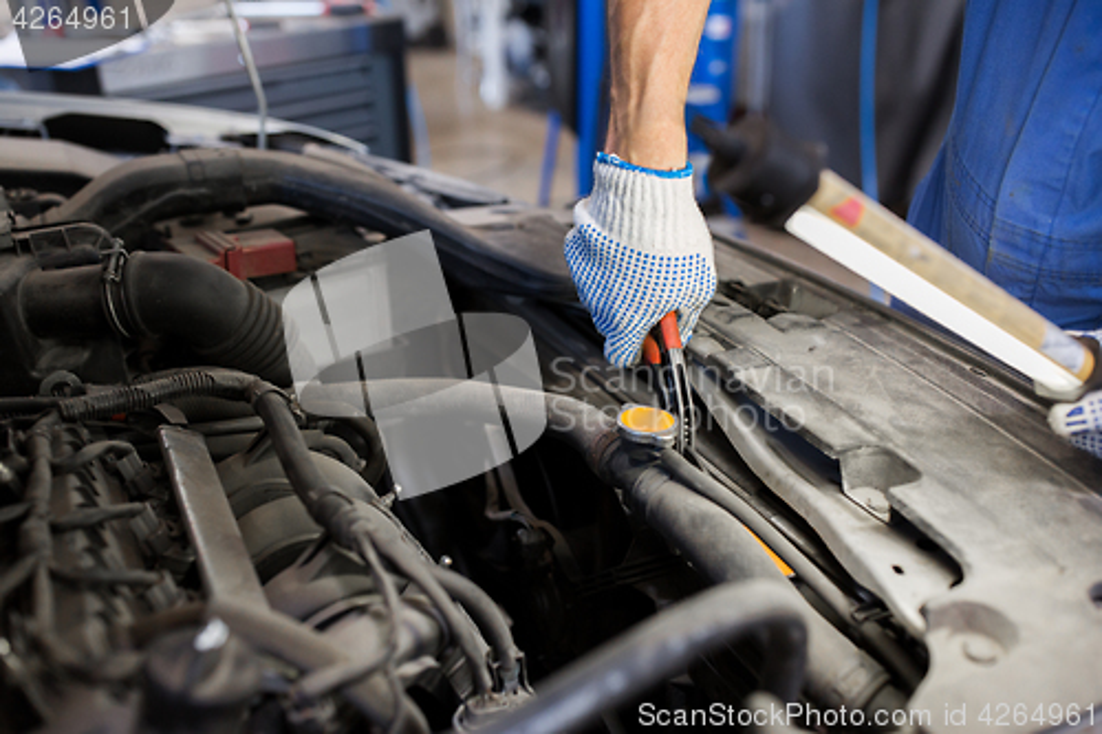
How much farther the pliers @ (673, 378) is than the black rubber hose @ (668, 516) from the camera: 102mm.
How much farther point (527, 307) is than the white cotton work glove @ (640, 254) from the camera: 144mm.
Measured in 3D, the distance from the black rubber hose @ (668, 516) to point (499, 408) is 161mm.
A string stretched from the pliers @ (673, 378) to the white cotton work glove @ (640, 254) would measure 96mm.
